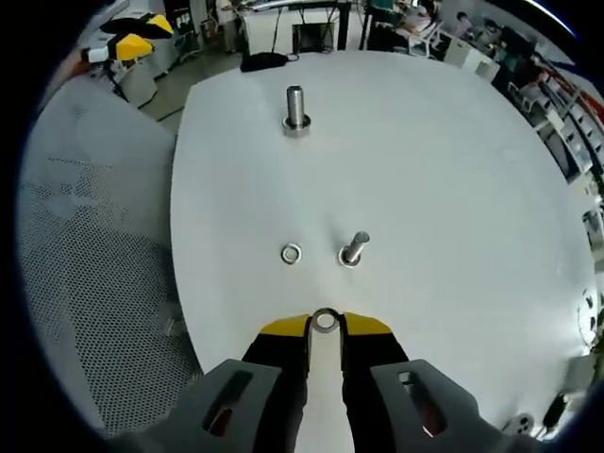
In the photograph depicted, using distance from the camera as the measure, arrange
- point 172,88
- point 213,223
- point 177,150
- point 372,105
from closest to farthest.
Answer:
point 213,223 → point 177,150 → point 372,105 → point 172,88

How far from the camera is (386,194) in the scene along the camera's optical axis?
8.26 inches

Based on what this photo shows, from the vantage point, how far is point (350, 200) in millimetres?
206

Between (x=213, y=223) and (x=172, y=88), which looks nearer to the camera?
(x=213, y=223)

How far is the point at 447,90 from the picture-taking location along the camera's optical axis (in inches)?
13.51

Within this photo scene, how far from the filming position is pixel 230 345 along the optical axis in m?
0.150

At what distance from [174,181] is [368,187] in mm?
255

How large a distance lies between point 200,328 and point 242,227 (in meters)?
0.114

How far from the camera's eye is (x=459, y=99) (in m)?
0.330

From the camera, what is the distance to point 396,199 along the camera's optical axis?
0.208 m

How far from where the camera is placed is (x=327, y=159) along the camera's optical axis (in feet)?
0.746

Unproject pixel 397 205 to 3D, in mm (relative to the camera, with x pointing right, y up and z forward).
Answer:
(89, 24, 205)

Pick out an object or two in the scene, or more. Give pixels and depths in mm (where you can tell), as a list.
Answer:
- grey mesh chair [85,245]
- thicker stud [297,109]: 204 mm
- white table [453,190]: 216 mm
- small silver washer [325,321]
- short threaded stud [355,249]: 139 mm

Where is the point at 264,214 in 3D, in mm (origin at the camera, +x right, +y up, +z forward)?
(-52, 13, 200)

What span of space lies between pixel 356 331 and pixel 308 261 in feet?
0.334

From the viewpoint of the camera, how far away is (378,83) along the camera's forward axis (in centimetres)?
31.4

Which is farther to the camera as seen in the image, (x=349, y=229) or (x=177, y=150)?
(x=177, y=150)

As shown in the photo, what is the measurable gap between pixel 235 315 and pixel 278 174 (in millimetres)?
157
